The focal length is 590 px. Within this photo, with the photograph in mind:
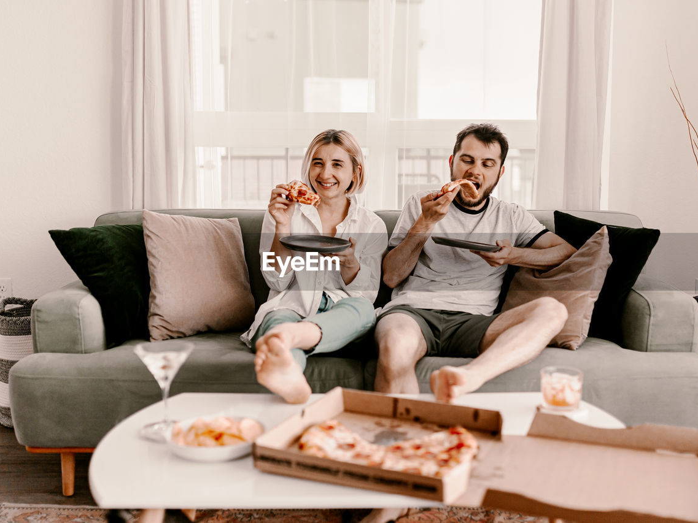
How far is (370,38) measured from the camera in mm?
2832

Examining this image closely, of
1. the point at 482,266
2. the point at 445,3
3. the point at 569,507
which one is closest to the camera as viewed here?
the point at 569,507

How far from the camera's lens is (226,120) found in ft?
9.49

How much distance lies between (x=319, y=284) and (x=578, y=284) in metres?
0.90

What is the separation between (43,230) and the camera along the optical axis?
9.29 feet

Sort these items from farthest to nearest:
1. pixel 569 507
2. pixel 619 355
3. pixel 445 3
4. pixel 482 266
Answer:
1. pixel 445 3
2. pixel 482 266
3. pixel 619 355
4. pixel 569 507

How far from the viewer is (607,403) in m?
1.81

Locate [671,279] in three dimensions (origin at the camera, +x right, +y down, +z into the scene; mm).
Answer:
(1596, 91, 2894)

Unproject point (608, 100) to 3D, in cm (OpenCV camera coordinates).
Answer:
(127, -79, 286)

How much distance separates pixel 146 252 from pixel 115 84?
3.51 feet

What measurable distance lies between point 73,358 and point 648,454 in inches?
64.3

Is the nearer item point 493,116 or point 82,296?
point 82,296

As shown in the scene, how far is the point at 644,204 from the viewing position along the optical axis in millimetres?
2887

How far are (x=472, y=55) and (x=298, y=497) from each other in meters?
2.50

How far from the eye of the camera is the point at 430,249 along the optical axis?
224 cm

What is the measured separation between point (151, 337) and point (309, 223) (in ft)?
2.26

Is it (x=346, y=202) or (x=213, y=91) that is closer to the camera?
(x=346, y=202)

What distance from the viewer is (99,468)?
3.32 ft

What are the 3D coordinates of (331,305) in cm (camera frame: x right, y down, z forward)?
(-6, 15, 209)

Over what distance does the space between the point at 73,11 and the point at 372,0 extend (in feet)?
4.57

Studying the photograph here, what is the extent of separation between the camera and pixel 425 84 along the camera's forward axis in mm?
2891

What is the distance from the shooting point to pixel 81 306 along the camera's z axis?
1.92 m

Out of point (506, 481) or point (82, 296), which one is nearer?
point (506, 481)
